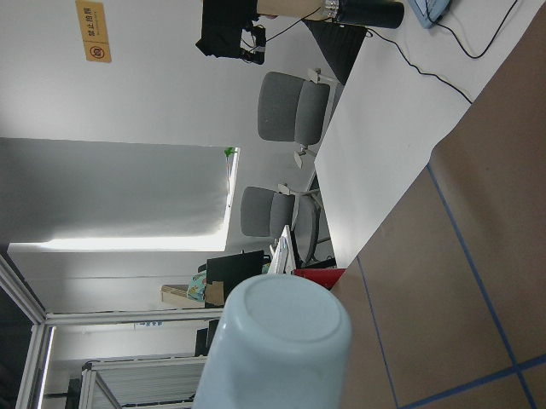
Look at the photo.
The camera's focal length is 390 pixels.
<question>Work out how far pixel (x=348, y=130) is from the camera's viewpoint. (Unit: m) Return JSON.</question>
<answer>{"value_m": 1.45}</answer>
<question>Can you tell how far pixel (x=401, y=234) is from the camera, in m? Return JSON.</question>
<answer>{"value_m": 0.90}</answer>
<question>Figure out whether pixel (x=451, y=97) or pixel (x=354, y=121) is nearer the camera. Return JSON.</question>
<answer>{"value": "pixel (x=451, y=97)"}</answer>
